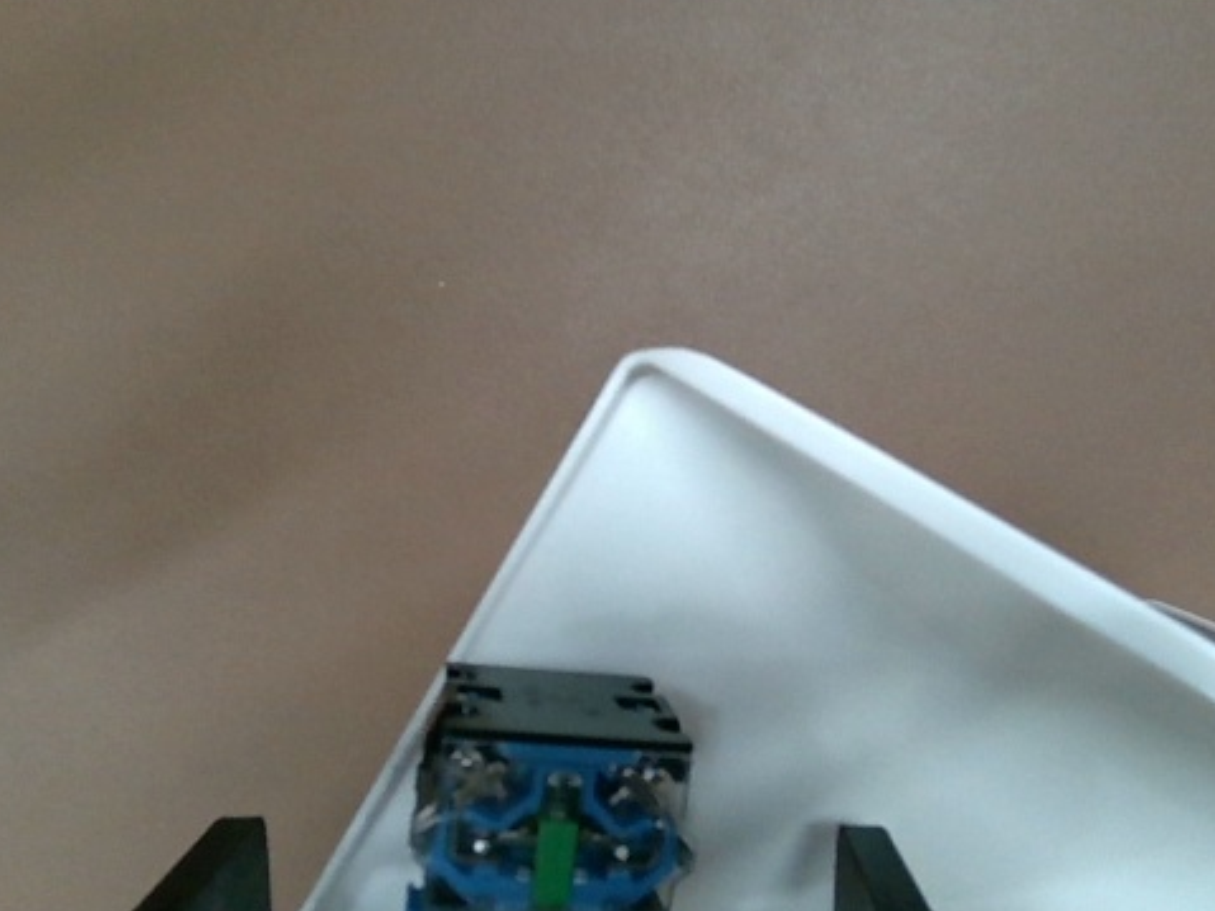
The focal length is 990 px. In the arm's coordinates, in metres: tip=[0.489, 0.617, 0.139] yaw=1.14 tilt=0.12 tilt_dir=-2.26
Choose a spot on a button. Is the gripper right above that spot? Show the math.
Button: pixel (554, 858)
Where the gripper would land: (566, 836)
Offset right in the image ≈ -0.003 m
Offset up in the image ≈ -0.003 m
Image right, in the arm's axes = (cos(yaw), sin(yaw)) = (cos(1.14), sin(1.14)) = (0.418, 0.909)
Image up, in the arm's axes = (-sin(yaw), cos(yaw)) = (-0.909, 0.418)
Move = offset right × image right + offset up × image up = -0.003 × (0.418, 0.909) + (-0.003) × (-0.909, 0.418) = (0.001, -0.004) m
Target = tip + move = (0.489, 0.617) + (0.001, -0.004) = (0.490, 0.613) m
Distance to move = √(0.001² + (-0.004)²) = 0.004 m
Lined up (within 0.02 m)? 0.004 < 0.02, so yes
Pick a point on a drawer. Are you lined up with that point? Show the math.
Drawer: pixel (947, 721)
Where the gripper would land: (566, 836)
Offset right in the image ≈ 0.072 m
Offset up in the image ≈ 0.010 m
Image right, in the arm's axes = (cos(yaw), sin(yaw)) = (cos(1.14), sin(1.14)) = (0.418, 0.909)
Image up, in the arm's axes = (-sin(yaw), cos(yaw)) = (-0.909, 0.418)
Move = offset right × image right + offset up × image up = 0.072 × (0.418, 0.909) + 0.010 × (-0.909, 0.418) = (0.021, 0.070) m
Target = tip + move = (0.489, 0.617) + (0.021, 0.070) = (0.510, 0.687) m
Distance to move = √(0.021² + 0.070²) = 0.073 m
Lined up (within 0.02 m)? 0.073 ≥ 0.02, so no
